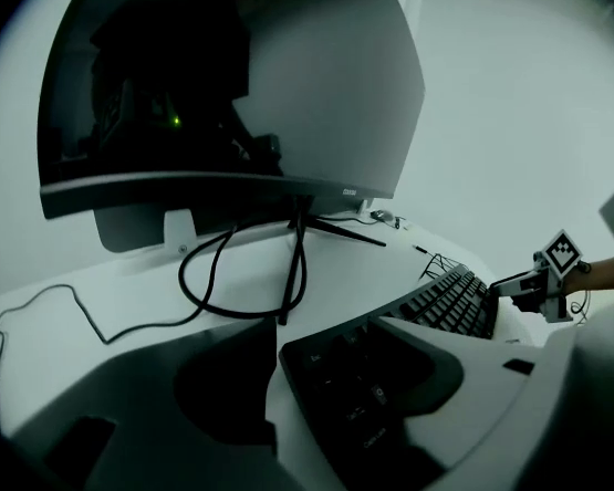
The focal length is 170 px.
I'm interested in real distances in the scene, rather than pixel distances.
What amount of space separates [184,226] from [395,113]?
404 mm

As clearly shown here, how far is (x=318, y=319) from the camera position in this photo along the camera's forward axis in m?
0.169

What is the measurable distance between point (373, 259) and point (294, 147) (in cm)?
25.4

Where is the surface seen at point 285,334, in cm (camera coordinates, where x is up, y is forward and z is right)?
(-8.2, 14.6, -2.0)

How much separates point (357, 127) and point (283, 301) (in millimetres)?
237

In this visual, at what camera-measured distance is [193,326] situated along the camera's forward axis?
0.415 ft

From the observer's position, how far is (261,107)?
9.9cm

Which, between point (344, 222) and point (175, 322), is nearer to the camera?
point (175, 322)

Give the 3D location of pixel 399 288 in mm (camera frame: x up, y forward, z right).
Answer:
(-72, 247, 150)

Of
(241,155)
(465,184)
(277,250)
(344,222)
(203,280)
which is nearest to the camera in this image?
(241,155)

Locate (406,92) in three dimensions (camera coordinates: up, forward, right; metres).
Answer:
(0.322, 0.234, 0.203)

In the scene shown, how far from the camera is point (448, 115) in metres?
0.512

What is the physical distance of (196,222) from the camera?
0.666ft

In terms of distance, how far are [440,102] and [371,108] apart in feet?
2.707

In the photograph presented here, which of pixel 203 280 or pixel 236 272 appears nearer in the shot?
pixel 203 280

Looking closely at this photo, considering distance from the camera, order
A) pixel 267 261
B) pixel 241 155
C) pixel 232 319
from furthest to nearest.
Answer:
pixel 267 261
pixel 232 319
pixel 241 155

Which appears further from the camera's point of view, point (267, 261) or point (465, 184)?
point (465, 184)

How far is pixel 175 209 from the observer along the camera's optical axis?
6.76 inches

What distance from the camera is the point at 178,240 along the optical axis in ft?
0.611

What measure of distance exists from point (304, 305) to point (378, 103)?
1.001ft

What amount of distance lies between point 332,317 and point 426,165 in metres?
0.895

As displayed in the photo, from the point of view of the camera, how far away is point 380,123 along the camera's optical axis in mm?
223

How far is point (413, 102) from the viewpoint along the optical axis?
0.280m
